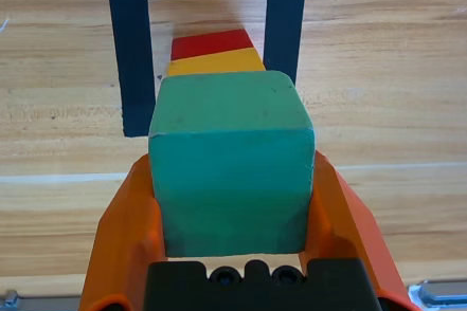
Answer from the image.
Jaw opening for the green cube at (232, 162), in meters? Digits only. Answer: 0.042
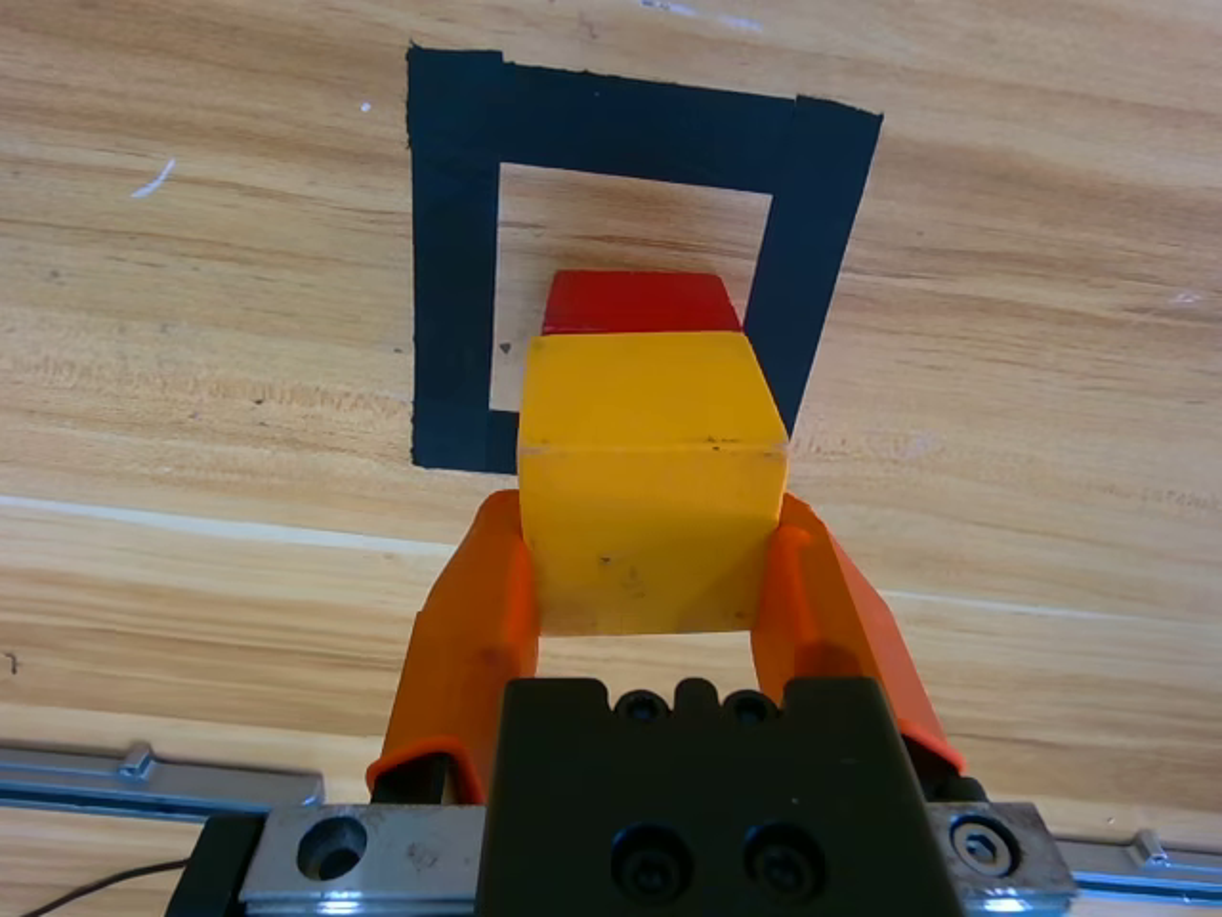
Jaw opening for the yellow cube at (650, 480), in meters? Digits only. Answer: 0.042
